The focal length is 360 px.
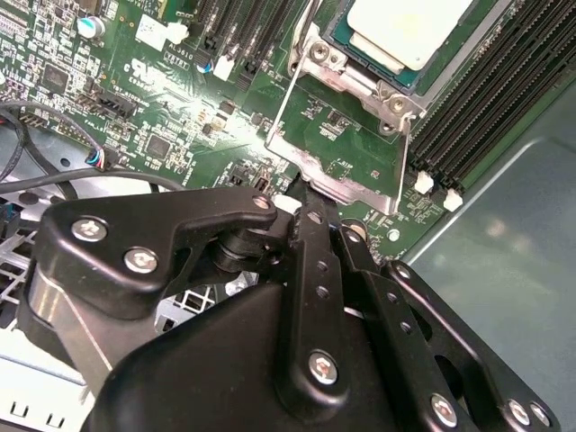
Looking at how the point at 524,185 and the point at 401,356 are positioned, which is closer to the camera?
the point at 401,356

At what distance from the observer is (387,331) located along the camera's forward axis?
8.1 cm

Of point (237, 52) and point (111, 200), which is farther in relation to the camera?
point (237, 52)

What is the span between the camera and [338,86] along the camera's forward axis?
17.5 centimetres

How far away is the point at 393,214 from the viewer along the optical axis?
21.4cm

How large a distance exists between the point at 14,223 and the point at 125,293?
0.15 m

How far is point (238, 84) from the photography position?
160 millimetres

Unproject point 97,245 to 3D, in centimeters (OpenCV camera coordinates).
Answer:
(-3.6, 0.6, 6.7)

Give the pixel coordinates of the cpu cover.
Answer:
(335, 186)

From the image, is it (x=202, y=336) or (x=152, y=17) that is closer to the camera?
(x=202, y=336)

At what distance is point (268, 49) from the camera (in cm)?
16.8

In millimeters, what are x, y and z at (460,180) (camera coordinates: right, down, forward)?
(96, -19, 196)

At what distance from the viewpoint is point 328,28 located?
0.520 feet

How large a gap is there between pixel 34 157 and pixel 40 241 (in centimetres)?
16.1

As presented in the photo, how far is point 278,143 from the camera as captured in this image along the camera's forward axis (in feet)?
0.62

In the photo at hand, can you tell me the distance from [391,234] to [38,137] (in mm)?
218

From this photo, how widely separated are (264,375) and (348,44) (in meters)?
0.15

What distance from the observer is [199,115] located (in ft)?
0.61
